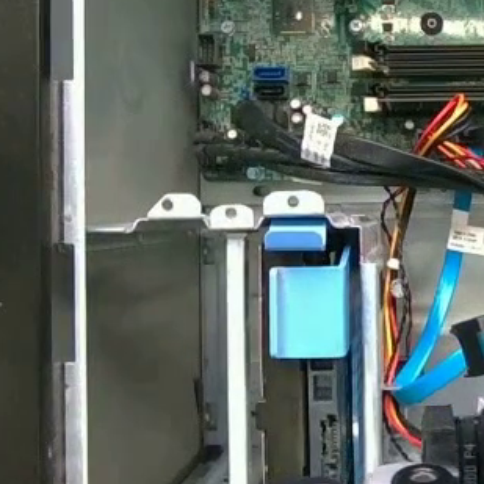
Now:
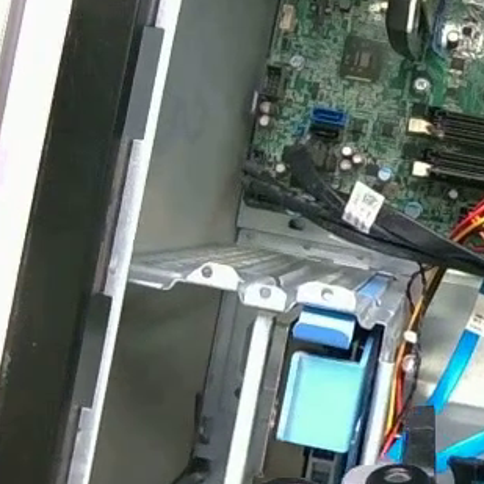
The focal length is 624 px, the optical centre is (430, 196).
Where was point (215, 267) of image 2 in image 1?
[174, 199]
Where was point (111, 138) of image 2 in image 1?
[39, 82]
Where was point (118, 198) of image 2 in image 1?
[58, 143]
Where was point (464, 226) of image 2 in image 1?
[425, 140]
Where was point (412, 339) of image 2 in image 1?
[395, 265]
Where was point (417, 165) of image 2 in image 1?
[367, 101]
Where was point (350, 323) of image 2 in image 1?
[321, 225]
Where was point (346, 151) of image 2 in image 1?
[295, 104]
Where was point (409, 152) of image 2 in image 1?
[358, 92]
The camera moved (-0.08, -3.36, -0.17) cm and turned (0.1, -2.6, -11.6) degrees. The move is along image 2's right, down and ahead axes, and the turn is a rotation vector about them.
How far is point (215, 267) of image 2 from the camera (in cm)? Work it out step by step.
Match in image 1: (174, 199)
Lens distortion: small
Without the rotation = (174, 199) rotated by (-0.1, 2.6, 11.6) degrees = (211, 152)
Disparity in y = 152 − 267 = -115 px
Pixels from centre = 152 − 196 = -44 px
Depth = (focal length × move down − pixels from centre × move ahead) ÷ disparity = (624 × (-3.36) − (-44) × (-0.17)) ÷ (-115) = (-2096.64 − 7.48) ÷ (-115) = -2104.12 ÷ (-115) = 18.3 cm
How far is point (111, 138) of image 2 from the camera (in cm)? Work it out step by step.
Match in image 1: (39, 82)
Lens distortion: small
Without the rotation = (39, 82) rotated by (-0.1, 2.6, 11.6) degrees = (107, 15)
Disparity in y = 15 − 138 = -123 px
Pixels from centre = 15 − 196 = -181 px
Depth = (focal length × move down − pixels from centre × move ahead) ÷ disparity = (624 × (-3.36) − (-181) × (-0.17)) ÷ (-123) = (-2096.64 − 30.77) ÷ (-123) = -2127.41 ÷ (-123) = 17.3 cm
